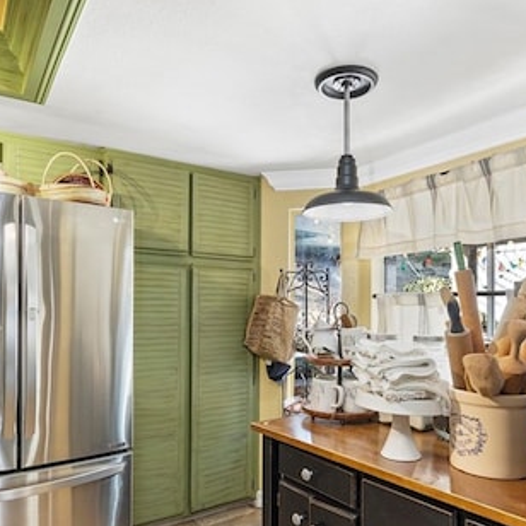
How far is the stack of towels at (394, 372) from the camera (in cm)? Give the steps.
Edge pixels: (355, 386), (447, 386)
True size: about 25.9 cm
Size in the image = 447 - 355 = 92 px
Focal length: about 460 px
Depth = focal length * true size / size in the image = 460 * 25.9 / 92 = 129.5 cm
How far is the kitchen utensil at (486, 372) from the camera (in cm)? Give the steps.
Edge pixels: (483, 352), (484, 397)
True size: about 10.5 cm
Size in the image = sqrt((484 - 483)^2 + (397 - 352)^2) = 45 px
Depth = focal length * true size / size in the image = 460 * 10.5 / 45 = 107.3 cm
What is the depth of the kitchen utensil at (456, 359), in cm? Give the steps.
Edge pixels: (457, 332), (463, 390)
True size: about 15.1 cm
Size in the image = sqrt((463 - 457)^2 + (390 - 332)^2) = 58 px
Depth = focal length * true size / size in the image = 460 * 15.1 / 58 = 119.8 cm
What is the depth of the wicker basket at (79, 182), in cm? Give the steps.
Edge pixels: (40, 180), (113, 190)
True size: about 34.4 cm
Size in the image = sqrt((113 - 40)^2 + (190 - 180)^2) = 74 px
Depth = focal length * true size / size in the image = 460 * 34.4 / 74 = 213.8 cm
